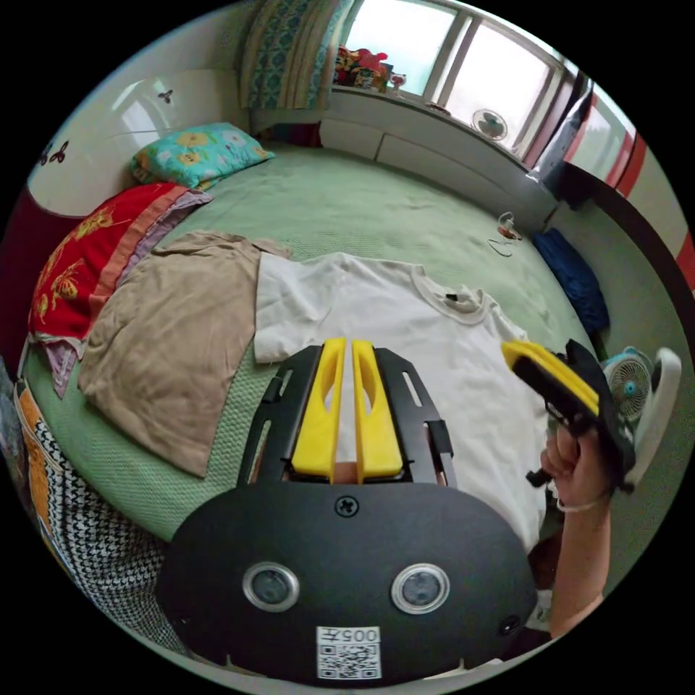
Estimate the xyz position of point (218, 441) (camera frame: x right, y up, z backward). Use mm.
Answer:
(-176, -119, -221)

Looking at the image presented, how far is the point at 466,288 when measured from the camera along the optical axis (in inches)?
15.90

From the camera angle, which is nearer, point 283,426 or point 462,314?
point 283,426

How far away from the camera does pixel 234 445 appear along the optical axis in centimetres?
22.3

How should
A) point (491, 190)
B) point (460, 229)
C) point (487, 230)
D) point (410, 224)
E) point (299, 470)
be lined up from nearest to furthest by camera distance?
point (299, 470) → point (410, 224) → point (460, 229) → point (487, 230) → point (491, 190)

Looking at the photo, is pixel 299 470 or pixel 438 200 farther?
pixel 438 200

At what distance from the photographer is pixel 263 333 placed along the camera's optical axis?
27.4 centimetres

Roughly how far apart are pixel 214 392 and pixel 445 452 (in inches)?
10.61

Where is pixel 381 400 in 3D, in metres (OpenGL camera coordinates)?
(0.013, -0.021, -0.085)

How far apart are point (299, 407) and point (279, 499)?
0.038 meters

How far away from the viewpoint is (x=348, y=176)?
698 millimetres

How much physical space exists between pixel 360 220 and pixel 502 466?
25.76 inches

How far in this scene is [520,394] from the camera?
0.330 m

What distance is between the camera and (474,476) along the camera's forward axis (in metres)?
0.255

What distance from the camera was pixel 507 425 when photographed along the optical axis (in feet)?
0.985

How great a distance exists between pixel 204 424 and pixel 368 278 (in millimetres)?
360

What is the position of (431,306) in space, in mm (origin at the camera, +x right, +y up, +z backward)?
(158, 89, -380)

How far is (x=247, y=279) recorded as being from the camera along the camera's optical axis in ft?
0.957

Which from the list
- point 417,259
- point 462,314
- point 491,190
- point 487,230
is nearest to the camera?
point 462,314

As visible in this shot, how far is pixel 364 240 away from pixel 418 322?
0.245 meters

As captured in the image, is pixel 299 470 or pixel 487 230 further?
pixel 487 230

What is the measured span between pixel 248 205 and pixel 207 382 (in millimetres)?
529

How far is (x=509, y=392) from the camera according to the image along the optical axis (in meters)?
0.331
